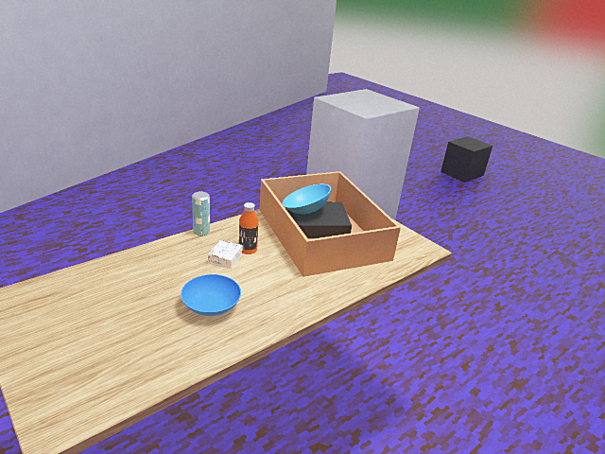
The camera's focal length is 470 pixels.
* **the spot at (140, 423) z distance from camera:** 1.85m
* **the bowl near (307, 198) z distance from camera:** 1.61m
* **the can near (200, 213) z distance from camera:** 1.44m
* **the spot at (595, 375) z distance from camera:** 2.31m
